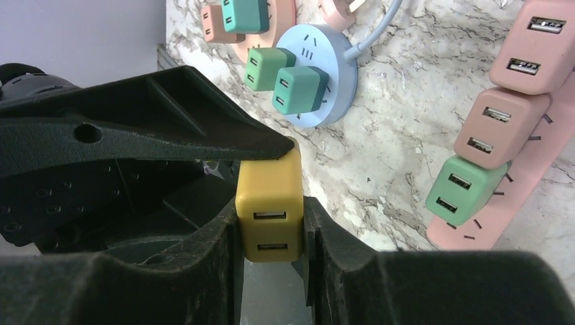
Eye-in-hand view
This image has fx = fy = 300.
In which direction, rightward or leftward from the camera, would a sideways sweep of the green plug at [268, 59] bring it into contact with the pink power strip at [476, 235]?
Rightward

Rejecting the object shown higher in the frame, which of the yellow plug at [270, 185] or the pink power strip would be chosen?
The pink power strip

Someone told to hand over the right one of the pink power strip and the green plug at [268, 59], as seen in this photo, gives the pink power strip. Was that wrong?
No

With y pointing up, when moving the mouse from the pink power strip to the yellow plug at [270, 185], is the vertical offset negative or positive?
Positive

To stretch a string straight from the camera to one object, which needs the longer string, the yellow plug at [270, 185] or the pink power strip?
The pink power strip

